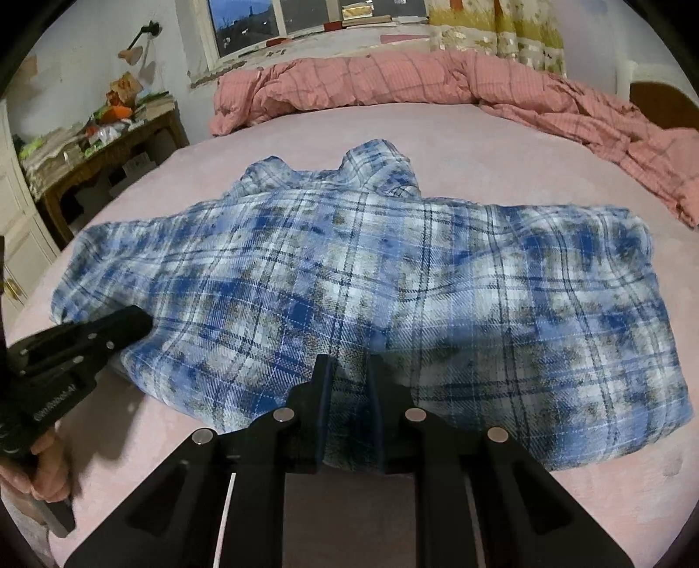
- If I'm looking through this camera, how far away is the surface at <263, 339>?
- The depth is 12.1 cm.
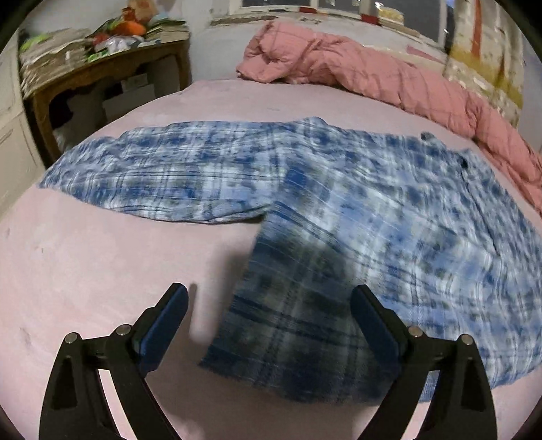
- If I'm looking through this camera, how far away is the surface at <240, 401>?
- The depth is 7.9 cm.
